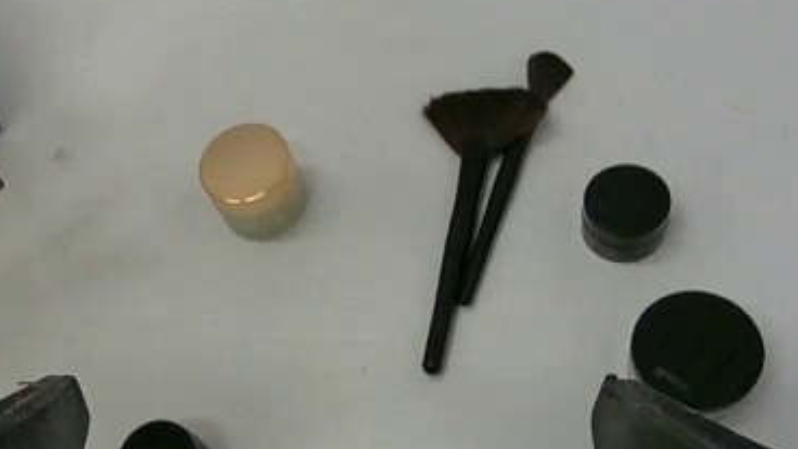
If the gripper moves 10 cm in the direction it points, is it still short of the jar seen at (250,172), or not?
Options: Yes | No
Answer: Yes
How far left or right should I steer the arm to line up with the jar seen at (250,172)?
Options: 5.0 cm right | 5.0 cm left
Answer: 5.0 cm left
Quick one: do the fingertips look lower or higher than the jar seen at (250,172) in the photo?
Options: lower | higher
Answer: lower
